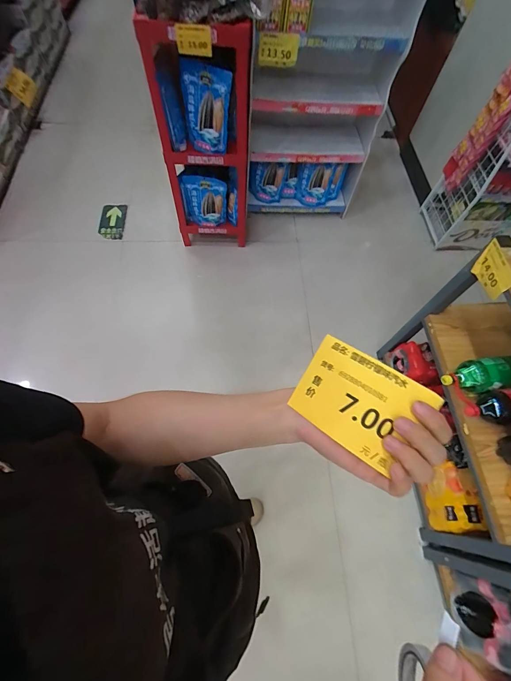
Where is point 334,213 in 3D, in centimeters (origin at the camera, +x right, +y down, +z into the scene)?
(50.3, -81.3, 202.0)

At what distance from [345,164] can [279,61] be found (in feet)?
2.03

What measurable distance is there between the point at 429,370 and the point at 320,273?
1172mm

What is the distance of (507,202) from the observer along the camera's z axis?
1608mm

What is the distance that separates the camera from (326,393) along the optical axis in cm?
27.4

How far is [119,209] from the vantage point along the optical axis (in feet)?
6.31

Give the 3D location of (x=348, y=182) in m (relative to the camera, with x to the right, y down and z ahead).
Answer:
(0.531, -0.907, 1.818)

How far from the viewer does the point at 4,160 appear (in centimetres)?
199.1

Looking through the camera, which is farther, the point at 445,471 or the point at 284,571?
the point at 284,571

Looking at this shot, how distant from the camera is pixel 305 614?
119.1 cm

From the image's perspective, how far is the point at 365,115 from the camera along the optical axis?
143.9cm

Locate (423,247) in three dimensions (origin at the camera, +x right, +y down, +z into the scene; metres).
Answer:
(1.061, -0.586, 2.004)

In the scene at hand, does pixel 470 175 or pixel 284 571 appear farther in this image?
pixel 470 175

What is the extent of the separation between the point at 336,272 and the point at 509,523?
1.70 m

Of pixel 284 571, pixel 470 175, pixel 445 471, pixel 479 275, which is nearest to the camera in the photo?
pixel 479 275

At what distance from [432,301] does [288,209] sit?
1.15 m

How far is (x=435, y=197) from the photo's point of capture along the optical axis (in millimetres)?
1865

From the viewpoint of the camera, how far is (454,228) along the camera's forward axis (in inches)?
68.82

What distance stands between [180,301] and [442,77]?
2003 millimetres

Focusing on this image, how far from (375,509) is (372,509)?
0.43 inches

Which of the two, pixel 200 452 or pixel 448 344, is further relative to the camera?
pixel 448 344

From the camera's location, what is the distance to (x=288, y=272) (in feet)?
7.34

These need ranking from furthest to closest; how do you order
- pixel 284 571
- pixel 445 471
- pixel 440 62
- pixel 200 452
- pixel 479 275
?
pixel 440 62 > pixel 284 571 > pixel 445 471 > pixel 479 275 > pixel 200 452
